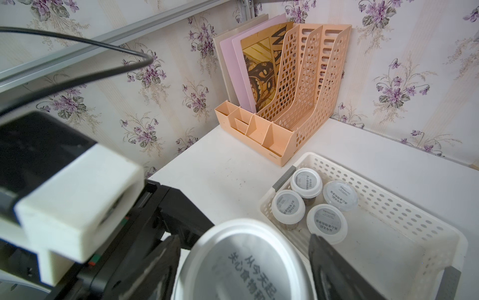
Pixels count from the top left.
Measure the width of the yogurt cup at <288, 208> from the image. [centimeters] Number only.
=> 6.9
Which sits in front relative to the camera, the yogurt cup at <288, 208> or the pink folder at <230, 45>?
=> yogurt cup
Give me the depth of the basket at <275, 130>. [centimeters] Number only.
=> 54.6
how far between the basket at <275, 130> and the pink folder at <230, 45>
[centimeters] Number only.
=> 28.1
